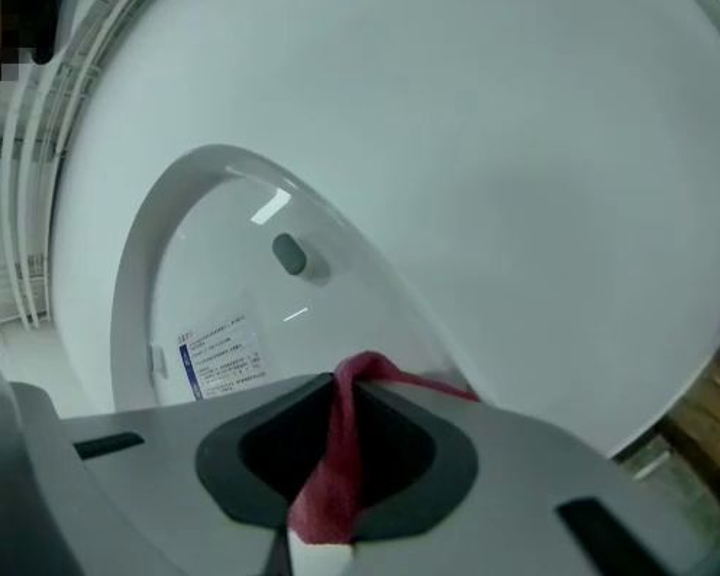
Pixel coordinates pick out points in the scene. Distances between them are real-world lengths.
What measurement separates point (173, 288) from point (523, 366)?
14.30 inches

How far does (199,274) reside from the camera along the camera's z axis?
20.1 cm

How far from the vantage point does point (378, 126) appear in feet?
0.543

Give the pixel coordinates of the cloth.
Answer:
(336, 462)

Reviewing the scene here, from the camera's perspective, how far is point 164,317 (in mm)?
221

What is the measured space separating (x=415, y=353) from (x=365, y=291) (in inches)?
2.11

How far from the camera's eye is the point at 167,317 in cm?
21.9

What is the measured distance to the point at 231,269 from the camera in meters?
0.186

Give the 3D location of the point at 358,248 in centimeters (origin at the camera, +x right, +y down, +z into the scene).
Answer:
(-0.1, -2.8, 15.3)

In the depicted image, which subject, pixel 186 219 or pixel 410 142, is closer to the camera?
pixel 410 142

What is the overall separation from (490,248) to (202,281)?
0.890ft

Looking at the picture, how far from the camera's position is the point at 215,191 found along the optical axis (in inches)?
7.65

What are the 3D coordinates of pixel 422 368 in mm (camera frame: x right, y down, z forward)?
(42, 54, 142)

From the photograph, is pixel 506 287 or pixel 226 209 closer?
pixel 506 287

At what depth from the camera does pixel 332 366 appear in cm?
15.7

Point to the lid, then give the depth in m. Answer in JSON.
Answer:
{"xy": [209, 252], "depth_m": 0.196}

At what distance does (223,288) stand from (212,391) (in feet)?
0.384

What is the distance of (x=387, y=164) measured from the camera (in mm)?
162
